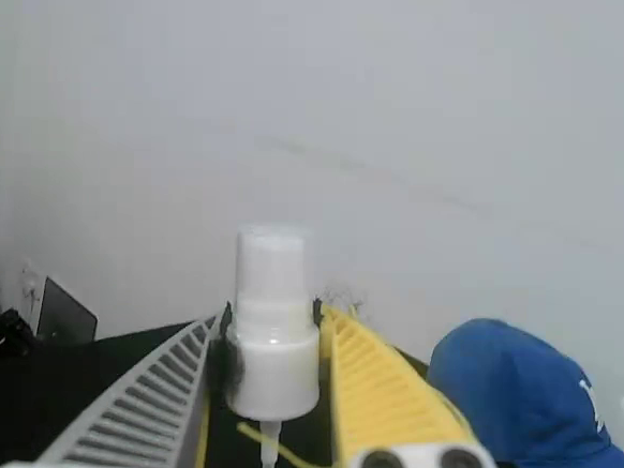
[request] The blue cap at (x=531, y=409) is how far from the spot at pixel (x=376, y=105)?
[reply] approximately 406 millimetres
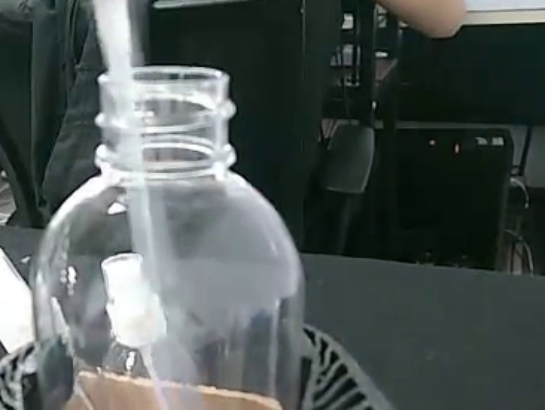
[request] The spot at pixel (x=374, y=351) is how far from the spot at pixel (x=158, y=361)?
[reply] approximately 317 millimetres
